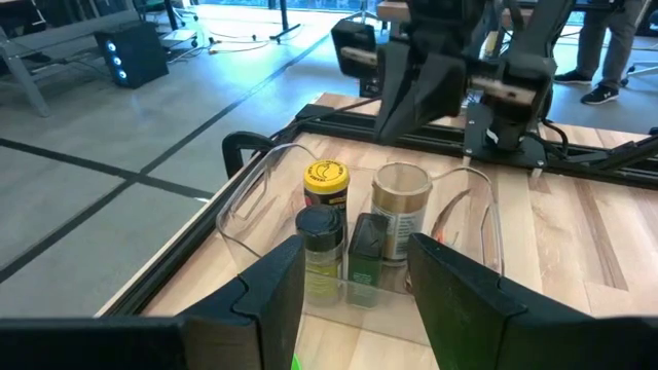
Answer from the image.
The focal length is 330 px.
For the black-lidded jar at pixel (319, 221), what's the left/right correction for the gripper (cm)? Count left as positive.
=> 2.2
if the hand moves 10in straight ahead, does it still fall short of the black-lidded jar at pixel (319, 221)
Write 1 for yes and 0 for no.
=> 0
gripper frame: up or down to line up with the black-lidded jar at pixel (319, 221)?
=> down
